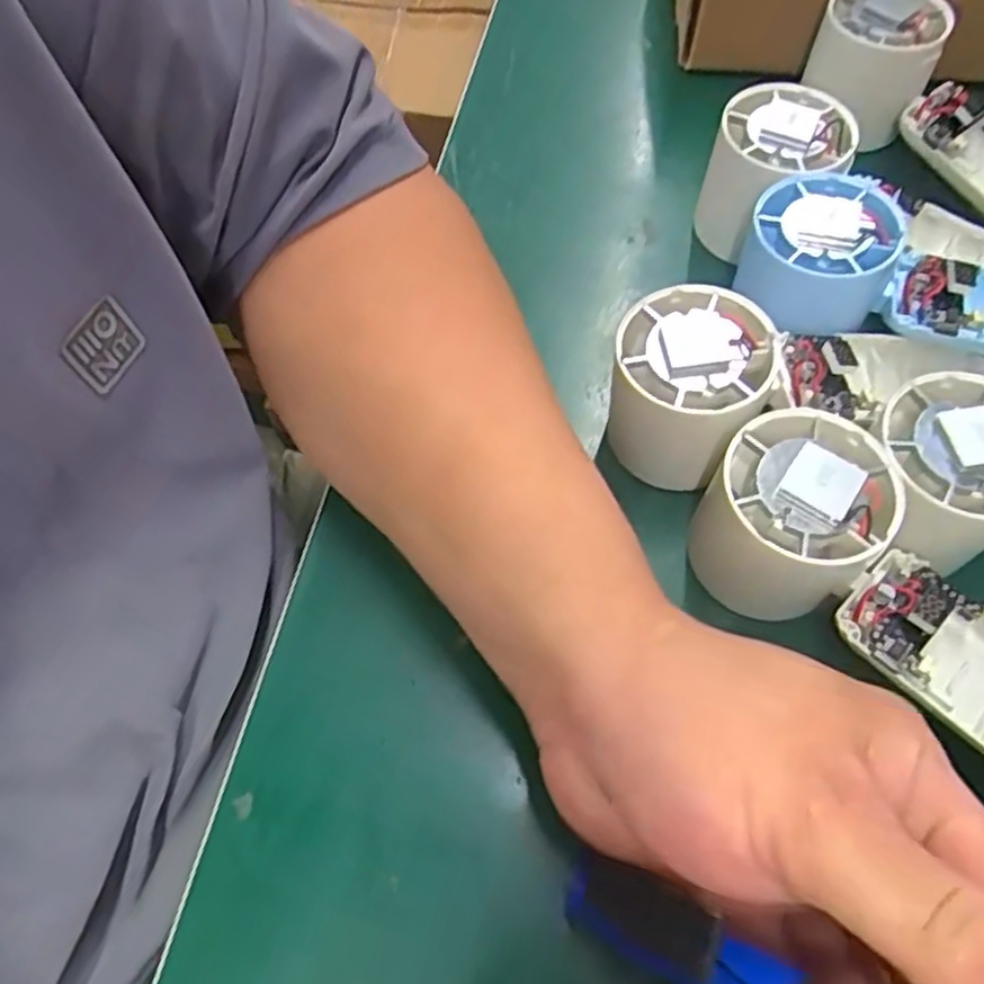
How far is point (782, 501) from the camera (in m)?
0.232
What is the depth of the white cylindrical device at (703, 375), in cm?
27.5
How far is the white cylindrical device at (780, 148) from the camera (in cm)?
32.7
